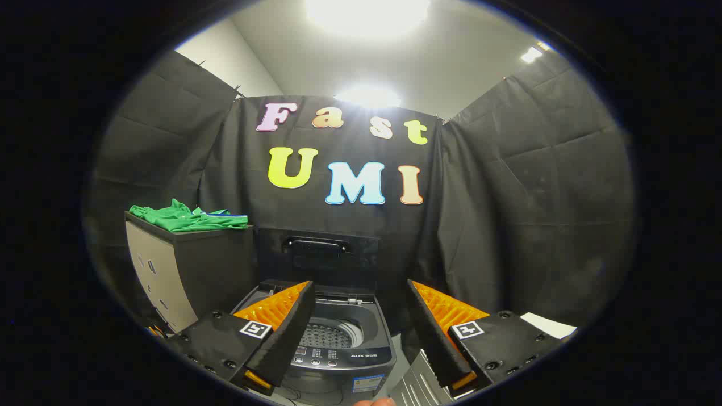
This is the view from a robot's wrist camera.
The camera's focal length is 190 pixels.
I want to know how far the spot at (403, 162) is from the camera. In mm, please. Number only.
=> 1220
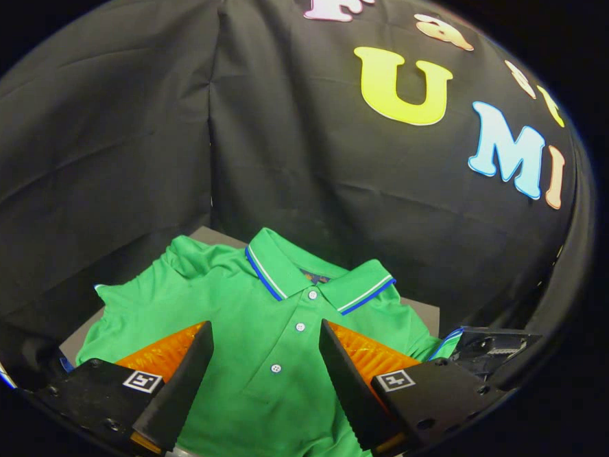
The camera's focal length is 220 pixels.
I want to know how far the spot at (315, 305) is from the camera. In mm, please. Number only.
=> 207
